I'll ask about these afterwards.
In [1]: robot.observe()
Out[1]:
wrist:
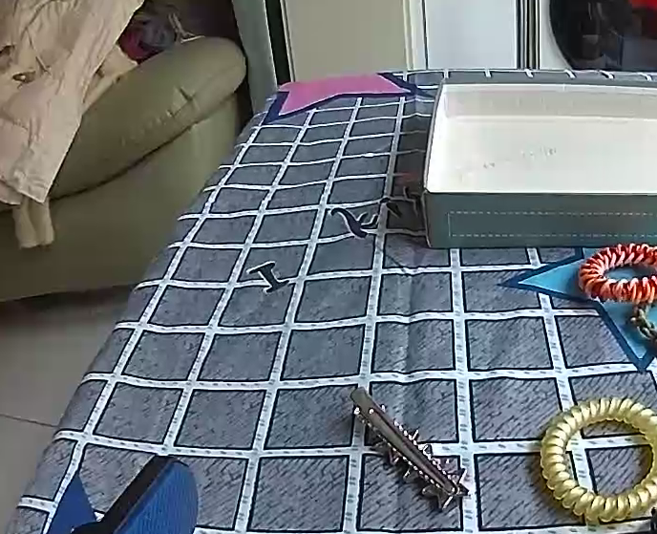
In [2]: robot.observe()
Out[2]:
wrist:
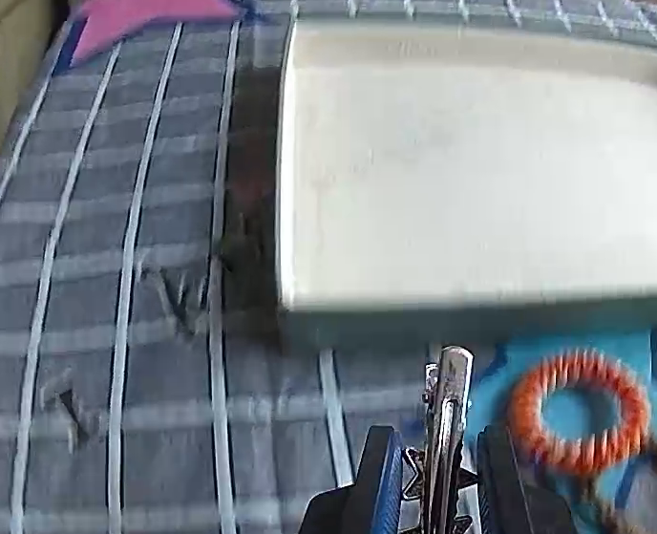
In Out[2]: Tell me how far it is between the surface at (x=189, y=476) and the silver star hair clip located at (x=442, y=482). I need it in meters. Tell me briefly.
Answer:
About 0.112 m.
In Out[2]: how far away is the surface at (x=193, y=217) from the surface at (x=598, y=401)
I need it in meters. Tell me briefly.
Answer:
About 0.197 m.
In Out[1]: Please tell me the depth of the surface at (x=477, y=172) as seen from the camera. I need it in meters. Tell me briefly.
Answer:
Approximately 0.391 m.
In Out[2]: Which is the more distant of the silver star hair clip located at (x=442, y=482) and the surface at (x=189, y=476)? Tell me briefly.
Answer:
The surface at (x=189, y=476) sits farther back.
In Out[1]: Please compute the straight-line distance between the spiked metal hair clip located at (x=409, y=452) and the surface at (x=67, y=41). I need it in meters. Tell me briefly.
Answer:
Around 1.074 m.
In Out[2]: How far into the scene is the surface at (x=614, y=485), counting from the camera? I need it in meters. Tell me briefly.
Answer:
Looks like 0.189 m.
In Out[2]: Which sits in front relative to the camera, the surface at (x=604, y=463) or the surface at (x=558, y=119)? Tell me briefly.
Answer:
The surface at (x=604, y=463), I think.
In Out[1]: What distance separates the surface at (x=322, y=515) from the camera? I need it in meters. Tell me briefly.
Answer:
Its depth is about 0.202 m.
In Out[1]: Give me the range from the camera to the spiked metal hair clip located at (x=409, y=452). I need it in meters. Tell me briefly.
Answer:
Looks like 0.208 m.
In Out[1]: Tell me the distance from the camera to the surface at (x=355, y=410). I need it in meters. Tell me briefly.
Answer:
0.233 m from the camera.
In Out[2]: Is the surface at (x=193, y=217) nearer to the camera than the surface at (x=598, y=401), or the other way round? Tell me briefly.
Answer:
Going with the surface at (x=598, y=401).
